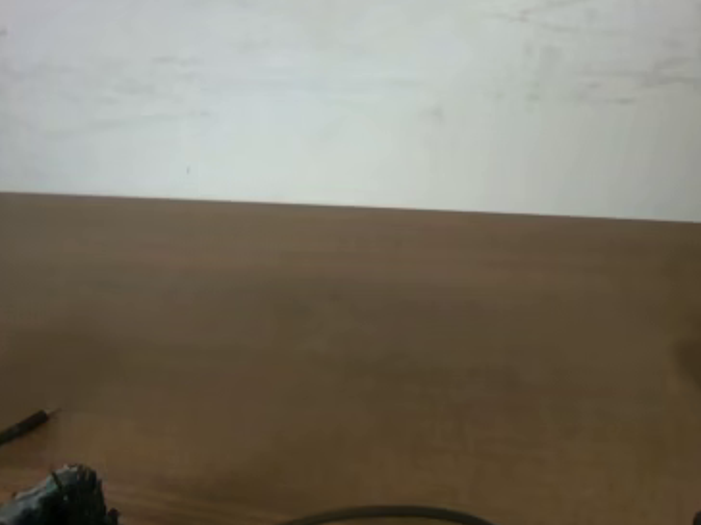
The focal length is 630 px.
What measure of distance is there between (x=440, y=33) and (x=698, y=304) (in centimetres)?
31.1

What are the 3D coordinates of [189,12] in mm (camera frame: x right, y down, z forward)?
(-147, -232, 598)

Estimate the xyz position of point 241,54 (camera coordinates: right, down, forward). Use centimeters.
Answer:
(-10.0, -19.6, 60.4)

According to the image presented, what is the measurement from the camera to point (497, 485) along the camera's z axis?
1.016 feet

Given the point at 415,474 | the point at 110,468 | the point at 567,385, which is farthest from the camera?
the point at 567,385

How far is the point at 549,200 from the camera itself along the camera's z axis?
1.923ft

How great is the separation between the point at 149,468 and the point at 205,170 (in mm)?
389

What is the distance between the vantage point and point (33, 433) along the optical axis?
0.377m

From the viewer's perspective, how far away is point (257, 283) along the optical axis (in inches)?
20.48

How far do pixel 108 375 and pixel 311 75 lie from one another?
1.069 ft

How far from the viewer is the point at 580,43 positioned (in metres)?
0.516

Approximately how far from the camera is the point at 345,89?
59.1 cm

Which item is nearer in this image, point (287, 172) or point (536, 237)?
point (536, 237)

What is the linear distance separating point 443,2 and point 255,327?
0.317 m

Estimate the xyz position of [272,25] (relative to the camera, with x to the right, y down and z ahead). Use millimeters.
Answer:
(-69, -216, 583)

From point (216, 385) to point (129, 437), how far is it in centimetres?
5.9

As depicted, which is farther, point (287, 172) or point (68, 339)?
point (287, 172)

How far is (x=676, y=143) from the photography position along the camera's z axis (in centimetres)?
53.1

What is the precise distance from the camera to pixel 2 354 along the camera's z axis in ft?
1.487

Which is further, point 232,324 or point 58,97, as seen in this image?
point 58,97

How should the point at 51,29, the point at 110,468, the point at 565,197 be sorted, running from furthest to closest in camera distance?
the point at 51,29, the point at 565,197, the point at 110,468

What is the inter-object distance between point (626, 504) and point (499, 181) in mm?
360

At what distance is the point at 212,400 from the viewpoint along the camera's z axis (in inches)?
15.36
